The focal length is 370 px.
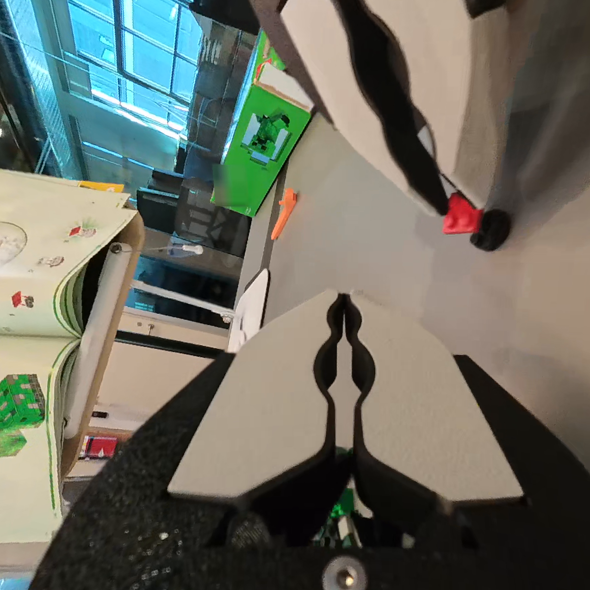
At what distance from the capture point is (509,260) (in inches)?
4.98

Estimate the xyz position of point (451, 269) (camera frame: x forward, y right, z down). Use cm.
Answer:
(15.5, 6.9, -1.0)

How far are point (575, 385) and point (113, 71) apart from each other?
636.2 cm

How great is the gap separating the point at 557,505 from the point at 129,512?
0.071m

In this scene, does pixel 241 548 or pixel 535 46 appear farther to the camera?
pixel 535 46

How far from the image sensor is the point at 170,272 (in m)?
4.098

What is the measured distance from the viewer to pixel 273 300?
419 millimetres

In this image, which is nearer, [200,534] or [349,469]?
[200,534]

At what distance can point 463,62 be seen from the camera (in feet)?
0.322

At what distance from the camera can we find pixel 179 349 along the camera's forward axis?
5.157ft

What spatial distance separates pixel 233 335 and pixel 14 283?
0.243 m

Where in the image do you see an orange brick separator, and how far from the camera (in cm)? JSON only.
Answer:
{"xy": [288, 207], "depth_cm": 44.3}

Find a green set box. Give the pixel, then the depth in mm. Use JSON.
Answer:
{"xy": [262, 146], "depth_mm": 521}

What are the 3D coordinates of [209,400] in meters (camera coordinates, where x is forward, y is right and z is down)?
(0.083, -0.018, 0.024)

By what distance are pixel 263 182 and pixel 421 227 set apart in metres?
0.440

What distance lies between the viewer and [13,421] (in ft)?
1.209

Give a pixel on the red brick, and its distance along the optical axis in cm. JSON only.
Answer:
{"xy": [462, 215], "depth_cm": 13.5}

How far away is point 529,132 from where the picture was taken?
0.443ft

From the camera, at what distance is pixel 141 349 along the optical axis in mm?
3697
